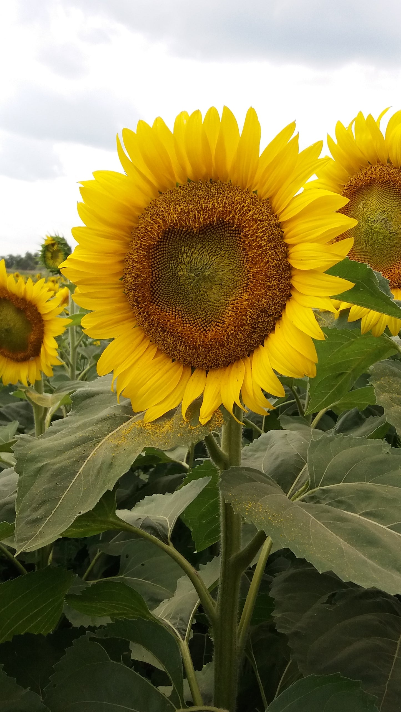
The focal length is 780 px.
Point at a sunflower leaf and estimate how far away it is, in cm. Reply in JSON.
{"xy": [87, 458], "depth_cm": 61.4}
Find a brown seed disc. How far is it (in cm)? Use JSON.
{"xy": [207, 273], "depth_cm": 68.3}
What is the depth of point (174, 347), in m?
0.69
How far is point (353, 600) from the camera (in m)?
0.67
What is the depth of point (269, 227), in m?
0.65
